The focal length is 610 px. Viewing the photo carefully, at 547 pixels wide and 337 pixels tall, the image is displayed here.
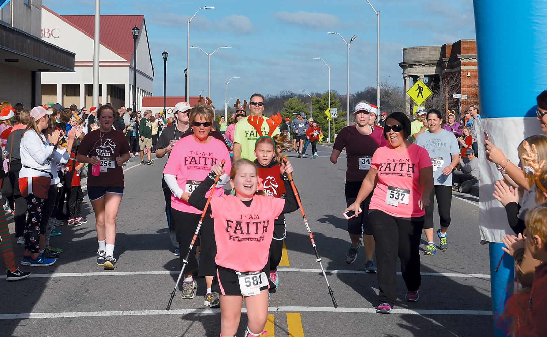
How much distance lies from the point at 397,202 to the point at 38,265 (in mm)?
4574

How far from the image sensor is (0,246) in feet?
22.4

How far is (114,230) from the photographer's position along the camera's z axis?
7.61m

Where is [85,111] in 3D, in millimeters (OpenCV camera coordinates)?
(-6340, -1908, 20585)

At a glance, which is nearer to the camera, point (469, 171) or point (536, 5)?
point (536, 5)

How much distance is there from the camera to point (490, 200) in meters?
4.77

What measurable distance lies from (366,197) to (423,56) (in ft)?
138

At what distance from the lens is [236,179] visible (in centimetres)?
432

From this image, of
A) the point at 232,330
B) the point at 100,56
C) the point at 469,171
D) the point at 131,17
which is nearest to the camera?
the point at 232,330

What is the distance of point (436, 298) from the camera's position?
20.9ft

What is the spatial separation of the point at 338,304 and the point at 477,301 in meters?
1.44

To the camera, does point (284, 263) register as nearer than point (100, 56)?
Yes

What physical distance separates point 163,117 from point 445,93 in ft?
63.5

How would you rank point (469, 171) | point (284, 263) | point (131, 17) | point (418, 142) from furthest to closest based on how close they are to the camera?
1. point (131, 17)
2. point (469, 171)
3. point (418, 142)
4. point (284, 263)

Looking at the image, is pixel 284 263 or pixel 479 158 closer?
pixel 479 158

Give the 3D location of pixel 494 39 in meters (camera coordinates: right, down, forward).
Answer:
(1.64, -0.95, 4.60)

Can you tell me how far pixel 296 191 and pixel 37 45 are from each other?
74.9ft

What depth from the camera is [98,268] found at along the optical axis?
758 cm

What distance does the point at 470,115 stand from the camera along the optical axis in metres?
17.0

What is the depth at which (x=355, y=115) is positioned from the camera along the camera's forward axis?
7.92 meters

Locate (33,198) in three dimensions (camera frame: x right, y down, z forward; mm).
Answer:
(-2939, 362, 7458)

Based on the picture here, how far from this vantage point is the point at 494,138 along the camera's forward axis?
4665 millimetres

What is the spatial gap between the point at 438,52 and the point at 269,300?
1721 inches
